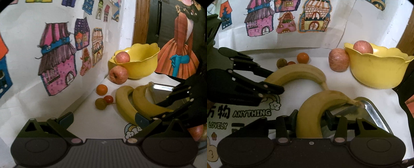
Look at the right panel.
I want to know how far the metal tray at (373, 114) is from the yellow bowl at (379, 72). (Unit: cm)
Roughly 9.9 centimeters.
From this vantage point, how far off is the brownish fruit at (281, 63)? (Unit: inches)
The brownish fruit at (281, 63) sits about 8.9 inches away.
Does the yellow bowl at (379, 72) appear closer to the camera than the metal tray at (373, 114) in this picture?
Yes
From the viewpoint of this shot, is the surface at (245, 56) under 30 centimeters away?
Yes
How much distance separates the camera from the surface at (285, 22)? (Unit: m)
That's 0.184 meters.
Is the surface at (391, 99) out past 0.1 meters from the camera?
Yes
